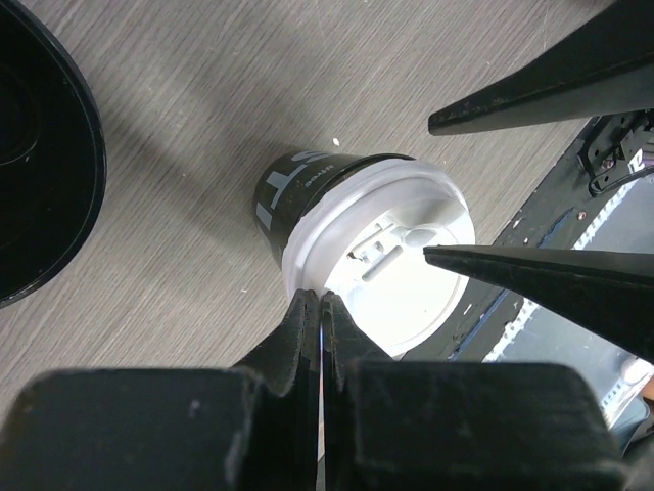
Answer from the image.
camera distance: the white lid at <393, 276> less than the spot at <502, 314>? Format: JSON
Answer: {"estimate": true}
Q: distance between the spot at <502, 314> and the white lid at <393, 276> in millimeters? Format: JSON
Answer: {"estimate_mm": 300}
How far into the scene is the spot at <609, 17>, counting from the camera in millimeters? Format: JSON
Answer: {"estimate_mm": 87}
